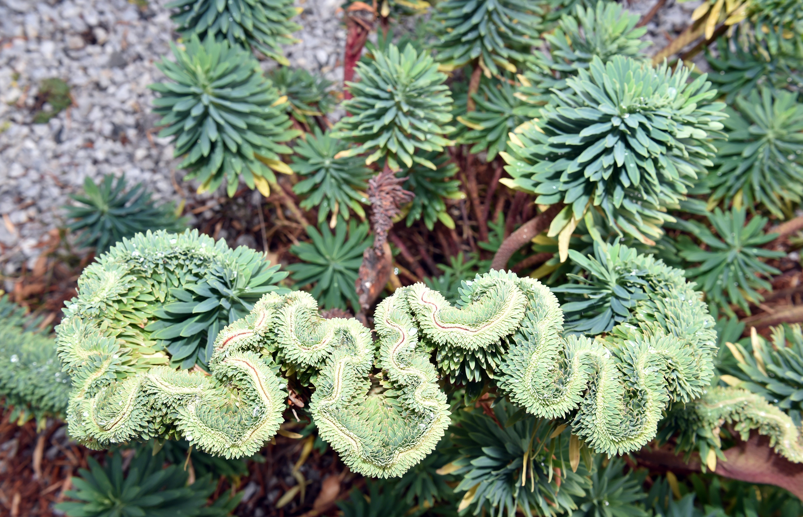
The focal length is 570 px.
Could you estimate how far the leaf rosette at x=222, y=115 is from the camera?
0.448 m
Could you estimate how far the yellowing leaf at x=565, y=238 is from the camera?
0.389 m
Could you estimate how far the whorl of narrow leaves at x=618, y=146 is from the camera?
0.362 m
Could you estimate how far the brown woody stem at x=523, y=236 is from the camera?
0.424 m
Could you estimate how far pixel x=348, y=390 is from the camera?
0.309 m
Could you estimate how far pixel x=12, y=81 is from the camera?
0.630 m
